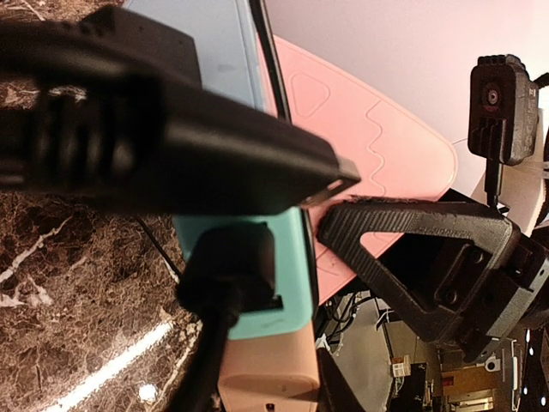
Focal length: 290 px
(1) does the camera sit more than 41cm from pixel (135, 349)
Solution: Nope
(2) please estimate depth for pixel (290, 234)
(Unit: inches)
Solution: 2.2in
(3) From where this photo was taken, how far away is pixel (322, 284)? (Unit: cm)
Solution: 11.8cm
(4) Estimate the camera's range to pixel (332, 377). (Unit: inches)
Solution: 2.8in
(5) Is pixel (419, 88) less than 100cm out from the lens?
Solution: Yep
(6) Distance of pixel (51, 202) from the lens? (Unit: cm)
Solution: 19.2cm
